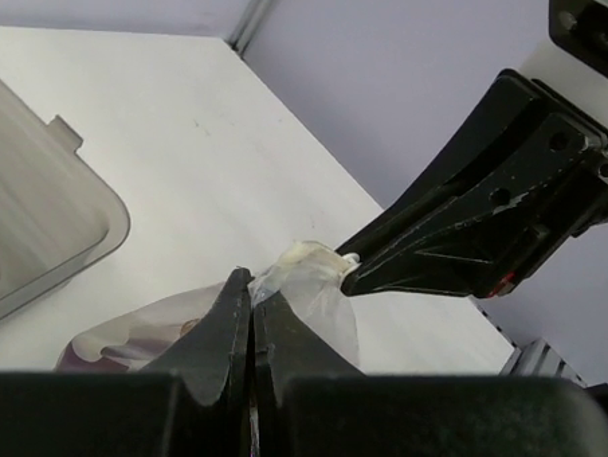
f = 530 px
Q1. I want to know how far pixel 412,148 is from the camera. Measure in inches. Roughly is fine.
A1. about 34 in

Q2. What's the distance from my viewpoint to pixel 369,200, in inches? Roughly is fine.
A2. about 32 in

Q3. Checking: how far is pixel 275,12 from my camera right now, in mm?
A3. about 933 mm

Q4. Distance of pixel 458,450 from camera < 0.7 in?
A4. nope

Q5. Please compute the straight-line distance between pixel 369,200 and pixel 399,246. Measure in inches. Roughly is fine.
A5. about 23 in

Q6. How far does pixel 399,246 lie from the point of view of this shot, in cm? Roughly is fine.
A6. about 24 cm

